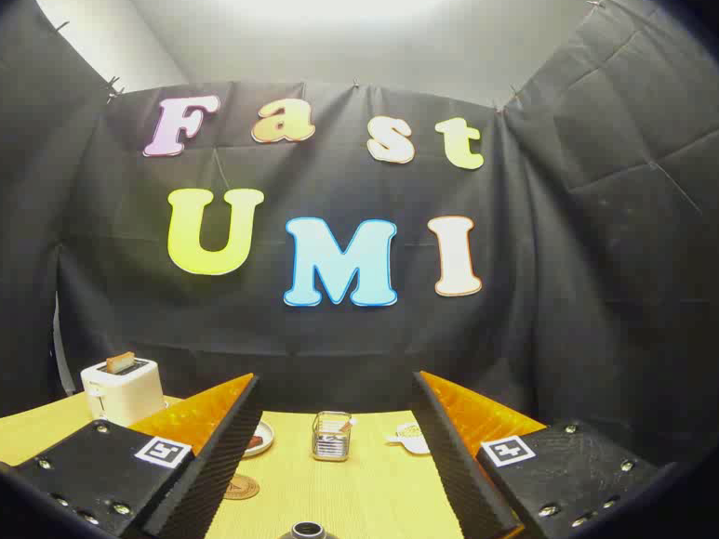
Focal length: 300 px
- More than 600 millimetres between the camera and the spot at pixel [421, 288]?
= yes
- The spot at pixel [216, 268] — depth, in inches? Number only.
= 33.2
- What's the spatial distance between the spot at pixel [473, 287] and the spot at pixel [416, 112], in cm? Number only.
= 74.1
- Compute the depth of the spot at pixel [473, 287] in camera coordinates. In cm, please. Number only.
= 89.2
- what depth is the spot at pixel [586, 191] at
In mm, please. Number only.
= 663
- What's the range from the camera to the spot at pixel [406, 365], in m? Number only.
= 0.845
